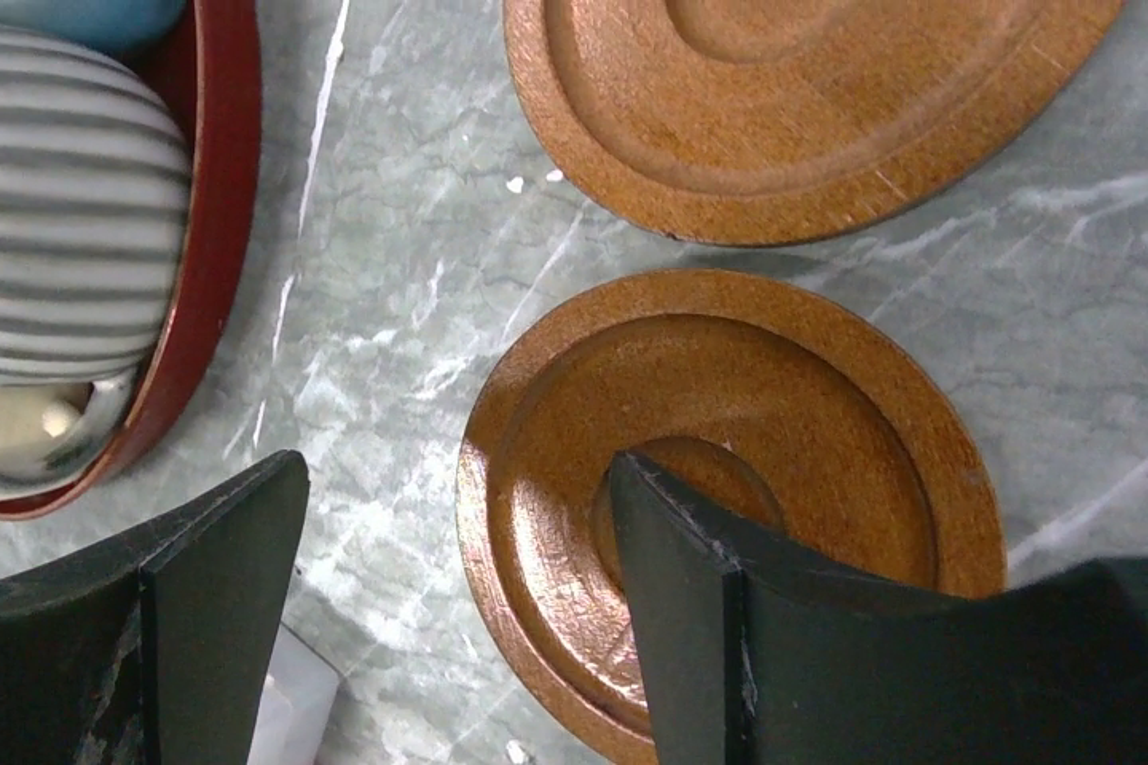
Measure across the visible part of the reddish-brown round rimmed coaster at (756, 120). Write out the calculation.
Physical size ≈ 8.8 cm
Edge pixels: (530, 122), (1027, 122)
Apparent size = 1027 − 530 = 497 px
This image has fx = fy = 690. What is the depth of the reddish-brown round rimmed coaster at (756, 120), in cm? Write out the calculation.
Distance from the camera = focal length × physical size / apparent size = 690 × 8.8 / 497 = 12.2 cm
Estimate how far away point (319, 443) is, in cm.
21.0
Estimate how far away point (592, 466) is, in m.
0.153
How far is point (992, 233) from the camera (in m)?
0.118
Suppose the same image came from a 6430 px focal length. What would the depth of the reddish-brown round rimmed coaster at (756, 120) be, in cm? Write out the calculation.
Distance from the camera = focal length × physical size / apparent size = 6430 × 8.8 / 497 = 113.9 cm
